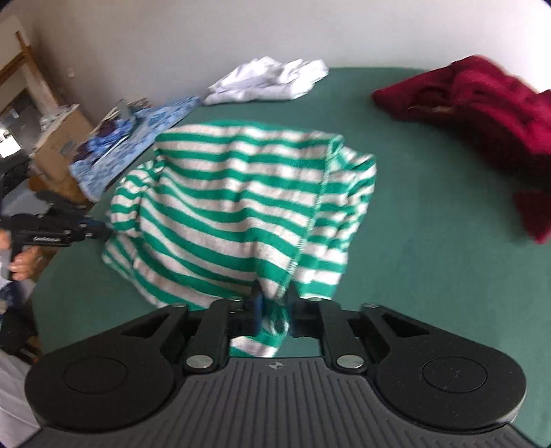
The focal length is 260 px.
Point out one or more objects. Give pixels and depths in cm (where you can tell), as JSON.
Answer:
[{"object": "dark red garment", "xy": [482, 107], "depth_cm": 19.7}, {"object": "green-and-white striped garment", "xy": [234, 206], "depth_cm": 20.1}, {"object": "blue patterned cloth", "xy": [137, 137], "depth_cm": 68.2}, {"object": "crumpled white garment", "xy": [271, 80], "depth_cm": 45.7}, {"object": "cardboard box", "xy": [58, 137]}, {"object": "green table", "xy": [430, 241], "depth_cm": 19.7}]

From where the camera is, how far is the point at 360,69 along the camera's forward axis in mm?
463

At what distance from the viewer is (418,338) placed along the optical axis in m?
0.062

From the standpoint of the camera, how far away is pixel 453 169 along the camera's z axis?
0.231 metres

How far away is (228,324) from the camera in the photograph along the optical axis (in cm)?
8.6

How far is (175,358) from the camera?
67 mm

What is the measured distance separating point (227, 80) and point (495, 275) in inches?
24.13

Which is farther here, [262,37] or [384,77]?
[262,37]

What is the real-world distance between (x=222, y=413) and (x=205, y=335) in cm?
3.1

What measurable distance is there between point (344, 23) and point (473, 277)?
21.02 inches

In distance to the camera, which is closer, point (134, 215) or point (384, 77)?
point (134, 215)

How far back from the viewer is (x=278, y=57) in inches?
21.45

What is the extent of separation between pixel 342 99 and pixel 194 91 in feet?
1.975

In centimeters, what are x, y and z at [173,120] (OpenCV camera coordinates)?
(-32.3, -32.5, 67.1)

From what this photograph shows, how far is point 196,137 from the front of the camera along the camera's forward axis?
22.7 cm

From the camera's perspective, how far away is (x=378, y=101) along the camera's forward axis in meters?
0.338

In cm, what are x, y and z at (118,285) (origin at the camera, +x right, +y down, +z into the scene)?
(-22.1, 7.7, 29.0)

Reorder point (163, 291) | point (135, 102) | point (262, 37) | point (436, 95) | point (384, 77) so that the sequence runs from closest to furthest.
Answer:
point (163, 291), point (436, 95), point (384, 77), point (262, 37), point (135, 102)
